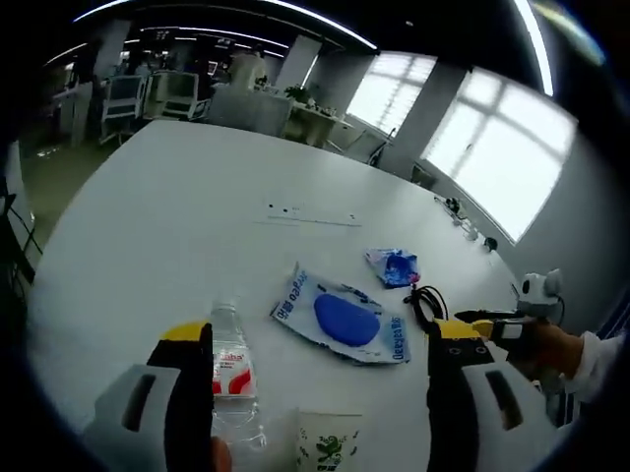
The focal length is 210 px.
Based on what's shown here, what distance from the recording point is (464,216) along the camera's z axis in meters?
1.399

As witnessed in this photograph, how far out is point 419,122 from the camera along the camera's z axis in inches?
98.00

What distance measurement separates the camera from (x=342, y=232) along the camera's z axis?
18.83 inches

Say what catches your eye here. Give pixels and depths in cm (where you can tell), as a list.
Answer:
- floor (48, 172)
- large white desk (148, 226): 25.4 cm

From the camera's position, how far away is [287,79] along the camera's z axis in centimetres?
442.7

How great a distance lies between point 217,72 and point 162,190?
9.896 ft

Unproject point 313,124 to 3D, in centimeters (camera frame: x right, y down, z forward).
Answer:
(-13.8, -198.5, 338.3)

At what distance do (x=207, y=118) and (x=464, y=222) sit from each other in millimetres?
1809

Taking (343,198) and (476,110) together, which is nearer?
(343,198)

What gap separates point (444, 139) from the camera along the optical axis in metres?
2.251

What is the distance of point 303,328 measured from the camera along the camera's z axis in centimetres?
24.7

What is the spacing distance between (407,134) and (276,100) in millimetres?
2490

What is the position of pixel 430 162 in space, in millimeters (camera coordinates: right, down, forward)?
(1497, -978, 2440)

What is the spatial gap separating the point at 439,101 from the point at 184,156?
10.300ft

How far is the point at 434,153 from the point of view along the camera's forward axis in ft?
7.931

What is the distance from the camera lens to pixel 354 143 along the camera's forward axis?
6.321 feet

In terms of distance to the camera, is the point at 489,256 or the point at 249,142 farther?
the point at 489,256

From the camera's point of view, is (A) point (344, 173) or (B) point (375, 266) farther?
(A) point (344, 173)
